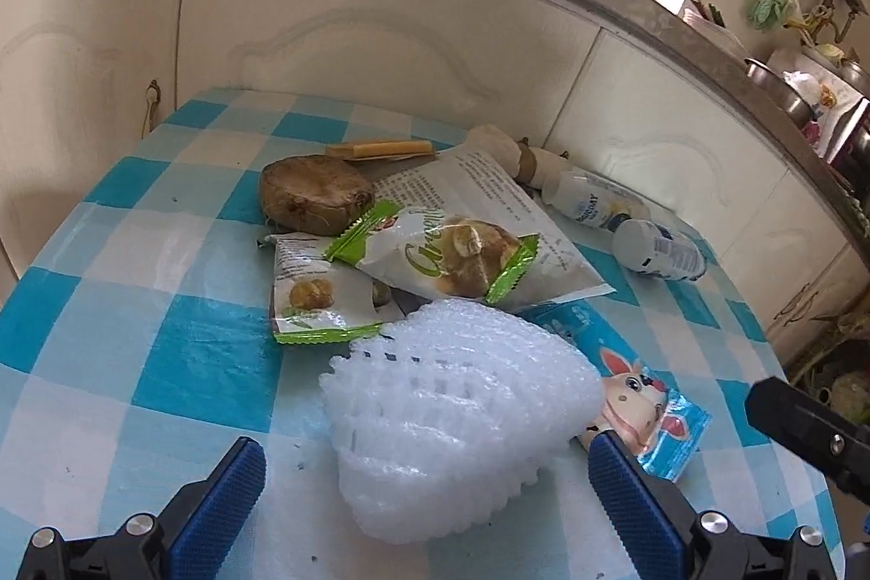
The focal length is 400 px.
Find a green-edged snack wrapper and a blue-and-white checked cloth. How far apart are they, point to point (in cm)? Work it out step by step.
Green-edged snack wrapper: pixel (433, 254), depth: about 15.7 cm
Blue-and-white checked cloth: pixel (131, 354), depth: about 12.8 cm
Difference across the image: about 12.6 cm
Depth difference = 15.7 - 12.8 = 2.9 cm
Distance = sqrt(difference across the image^2 + depth difference^2) = sqrt(12.6^2 + 2.9^2) = 12.9 cm
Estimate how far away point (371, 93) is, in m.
0.343
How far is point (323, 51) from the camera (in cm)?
30.1
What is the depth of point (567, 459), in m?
0.158
